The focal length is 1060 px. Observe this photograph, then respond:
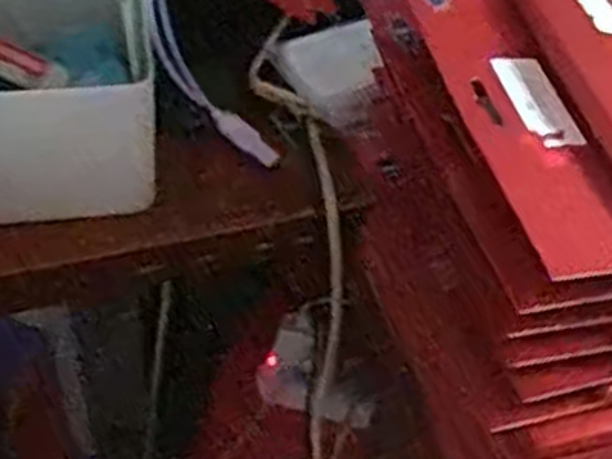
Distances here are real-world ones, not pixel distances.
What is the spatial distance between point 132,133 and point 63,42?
119 millimetres

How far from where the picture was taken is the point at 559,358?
1.431ft

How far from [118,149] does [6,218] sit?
0.078m

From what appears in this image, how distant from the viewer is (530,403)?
450 mm

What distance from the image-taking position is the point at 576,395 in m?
0.453

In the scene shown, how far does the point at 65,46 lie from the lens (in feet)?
2.175

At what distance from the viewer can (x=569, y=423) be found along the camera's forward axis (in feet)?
1.517

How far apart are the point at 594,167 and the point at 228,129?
0.273 meters

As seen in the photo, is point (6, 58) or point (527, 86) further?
point (6, 58)

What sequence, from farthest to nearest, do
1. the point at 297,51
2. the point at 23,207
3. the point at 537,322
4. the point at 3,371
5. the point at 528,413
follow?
the point at 3,371 → the point at 297,51 → the point at 23,207 → the point at 528,413 → the point at 537,322

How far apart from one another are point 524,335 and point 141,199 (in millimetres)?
293

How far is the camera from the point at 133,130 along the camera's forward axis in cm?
57.6

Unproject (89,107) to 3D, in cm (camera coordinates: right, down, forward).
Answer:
(-11.2, -6.3, 55.4)

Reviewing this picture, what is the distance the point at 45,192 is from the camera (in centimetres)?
59.8

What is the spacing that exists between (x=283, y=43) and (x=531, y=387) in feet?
1.066

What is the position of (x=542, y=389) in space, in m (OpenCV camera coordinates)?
(0.100, 0.067, 0.444)

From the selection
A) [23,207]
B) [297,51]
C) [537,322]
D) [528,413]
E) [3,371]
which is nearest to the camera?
[537,322]

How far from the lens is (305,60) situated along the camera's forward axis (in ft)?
2.237

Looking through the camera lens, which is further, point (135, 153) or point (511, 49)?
point (135, 153)

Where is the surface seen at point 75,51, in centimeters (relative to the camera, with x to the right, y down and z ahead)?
(-14.3, -11.1, 66.6)

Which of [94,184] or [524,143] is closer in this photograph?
[524,143]

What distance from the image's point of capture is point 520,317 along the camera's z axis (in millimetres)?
401

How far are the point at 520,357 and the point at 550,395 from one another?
0.101ft
